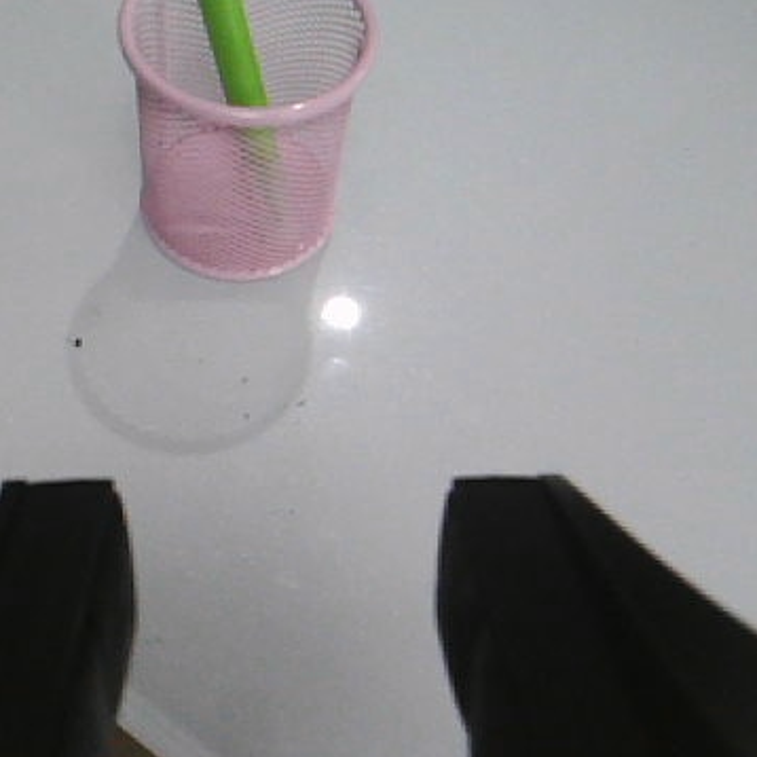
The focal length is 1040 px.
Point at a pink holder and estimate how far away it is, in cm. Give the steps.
Position in the image: (239, 178)
Edge pixels: (140, 124), (352, 98)
Span in pixels = sqrt((352 - 140)^2 + (124 - 98)^2) = 214 px
True span ≈ 7.5 cm
Depth = focal length * true span / span in pixels = 1040 * 7.5 / 214 = 36.4 cm
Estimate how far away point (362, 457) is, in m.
0.374
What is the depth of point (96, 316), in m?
0.402
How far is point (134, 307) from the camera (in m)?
0.404
